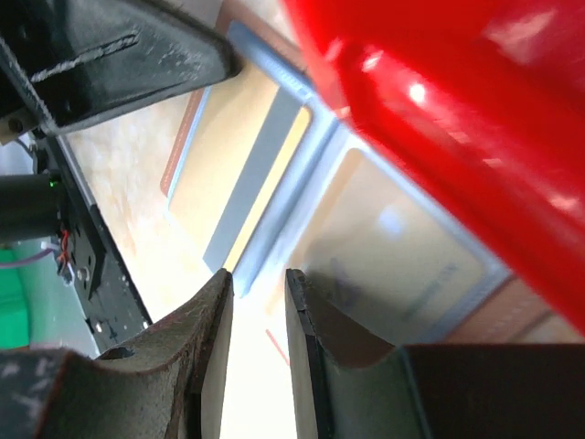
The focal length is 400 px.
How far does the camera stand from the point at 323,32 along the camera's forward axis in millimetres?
82

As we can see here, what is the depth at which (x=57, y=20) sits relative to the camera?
146 millimetres

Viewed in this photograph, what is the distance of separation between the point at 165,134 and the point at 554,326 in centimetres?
20.0

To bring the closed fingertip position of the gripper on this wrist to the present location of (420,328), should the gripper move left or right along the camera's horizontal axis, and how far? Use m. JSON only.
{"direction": "right", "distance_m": 0.051}

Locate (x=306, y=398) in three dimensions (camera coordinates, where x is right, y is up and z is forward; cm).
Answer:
(0.3, -3.9, 8.7)

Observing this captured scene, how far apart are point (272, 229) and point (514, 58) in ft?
0.339

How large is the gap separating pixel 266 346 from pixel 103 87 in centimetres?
13.3

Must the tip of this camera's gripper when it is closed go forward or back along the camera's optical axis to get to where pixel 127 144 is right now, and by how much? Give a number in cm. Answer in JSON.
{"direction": "forward", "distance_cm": 11.6}

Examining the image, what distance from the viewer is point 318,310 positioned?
0.101m

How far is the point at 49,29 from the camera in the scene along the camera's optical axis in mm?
149

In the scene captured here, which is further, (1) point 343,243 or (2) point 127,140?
(2) point 127,140

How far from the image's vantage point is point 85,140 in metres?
0.331

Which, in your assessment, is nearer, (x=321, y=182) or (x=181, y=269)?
(x=321, y=182)

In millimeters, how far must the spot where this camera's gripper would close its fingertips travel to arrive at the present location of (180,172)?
97

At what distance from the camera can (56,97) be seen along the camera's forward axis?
15.7cm

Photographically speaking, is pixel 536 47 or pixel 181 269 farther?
pixel 181 269

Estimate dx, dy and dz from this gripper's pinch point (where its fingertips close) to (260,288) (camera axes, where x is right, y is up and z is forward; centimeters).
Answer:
(-0.3, -1.0, 3.0)

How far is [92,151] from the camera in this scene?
1.046 feet

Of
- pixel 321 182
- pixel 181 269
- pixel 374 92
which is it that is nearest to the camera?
pixel 374 92

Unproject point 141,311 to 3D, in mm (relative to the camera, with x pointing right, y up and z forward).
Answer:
(-113, -69, 288)

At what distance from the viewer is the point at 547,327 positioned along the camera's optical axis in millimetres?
98

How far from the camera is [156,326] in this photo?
90 mm

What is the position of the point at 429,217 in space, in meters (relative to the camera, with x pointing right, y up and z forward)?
(0.039, 0.001, 0.116)

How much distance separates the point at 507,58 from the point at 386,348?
0.224 feet

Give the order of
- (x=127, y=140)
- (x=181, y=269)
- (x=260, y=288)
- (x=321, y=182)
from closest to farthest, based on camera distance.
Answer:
(x=321, y=182)
(x=260, y=288)
(x=181, y=269)
(x=127, y=140)

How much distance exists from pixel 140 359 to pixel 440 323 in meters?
0.087

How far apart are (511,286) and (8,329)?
30.03 inches
